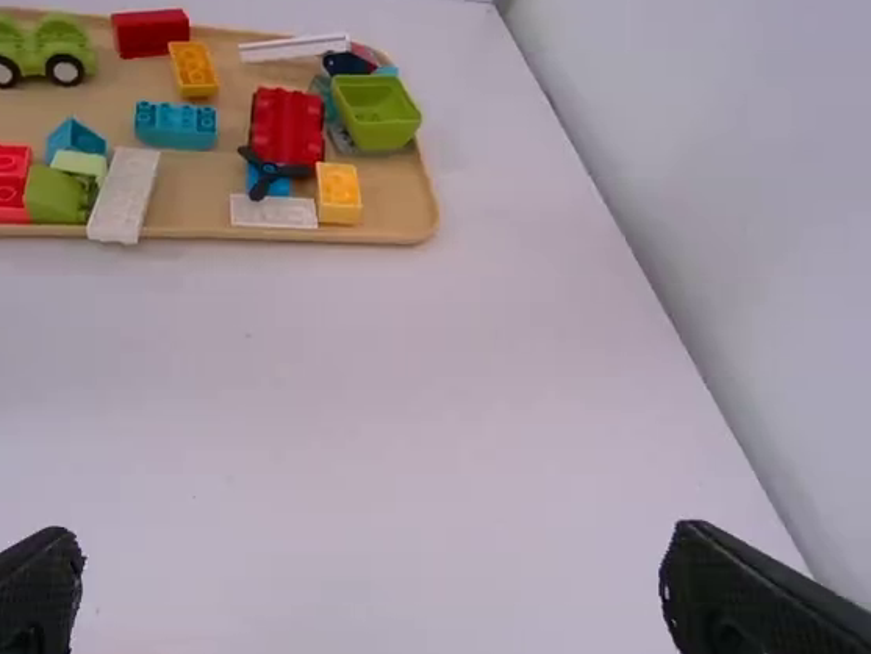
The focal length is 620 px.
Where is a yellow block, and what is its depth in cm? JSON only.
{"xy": [341, 208], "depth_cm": 46.8}
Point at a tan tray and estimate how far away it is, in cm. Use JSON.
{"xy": [194, 182], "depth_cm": 47.8}
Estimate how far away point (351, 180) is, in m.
0.48
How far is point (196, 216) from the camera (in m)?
0.46
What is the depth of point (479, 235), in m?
0.52
